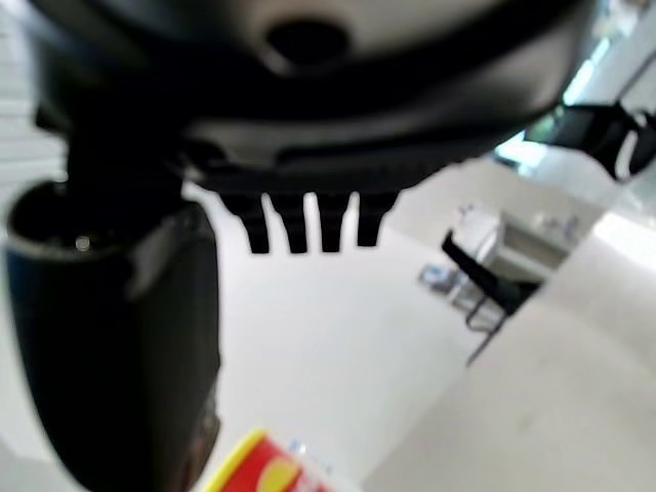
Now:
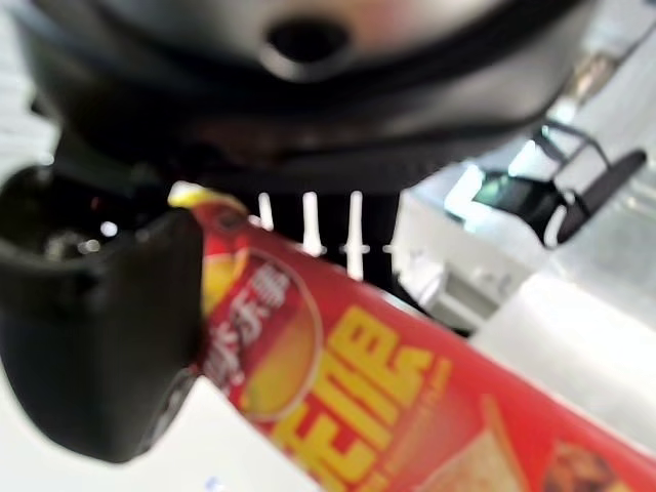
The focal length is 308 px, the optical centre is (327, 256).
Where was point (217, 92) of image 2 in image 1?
on the gripper
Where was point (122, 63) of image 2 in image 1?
on the gripper
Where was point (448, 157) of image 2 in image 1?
on the gripper
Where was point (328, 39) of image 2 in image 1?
on the gripper
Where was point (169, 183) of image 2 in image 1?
on the gripper
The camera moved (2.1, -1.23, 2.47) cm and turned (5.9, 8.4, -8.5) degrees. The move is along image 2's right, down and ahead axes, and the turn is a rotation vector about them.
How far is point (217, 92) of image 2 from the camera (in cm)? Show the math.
In image 1: it moves with the camera, so can't triangulate
Depth by eye ≈ 4.7 cm
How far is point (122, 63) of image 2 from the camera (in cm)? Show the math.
In image 1: it moves with the camera, so can't triangulate
Depth by eye ≈ 4.5 cm
